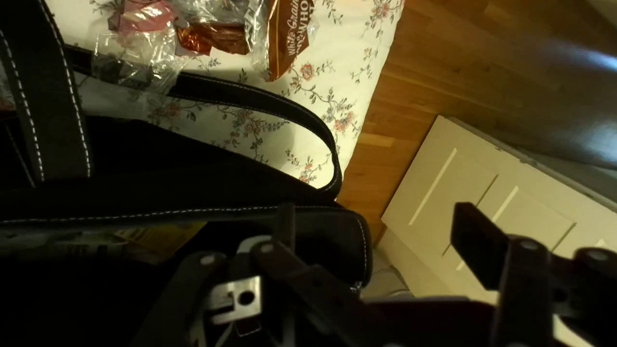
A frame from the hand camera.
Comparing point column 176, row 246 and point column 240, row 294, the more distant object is point column 176, row 246.
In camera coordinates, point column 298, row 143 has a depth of 0.600 metres.
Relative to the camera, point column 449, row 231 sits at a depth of 1.710 metres.
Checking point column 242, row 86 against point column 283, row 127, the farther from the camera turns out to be point column 283, row 127.
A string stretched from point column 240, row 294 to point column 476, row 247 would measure 0.095 metres.
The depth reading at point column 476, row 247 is 0.143 metres.
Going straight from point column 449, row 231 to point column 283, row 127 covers 1.382 metres.
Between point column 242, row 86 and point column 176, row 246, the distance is 0.227 metres.
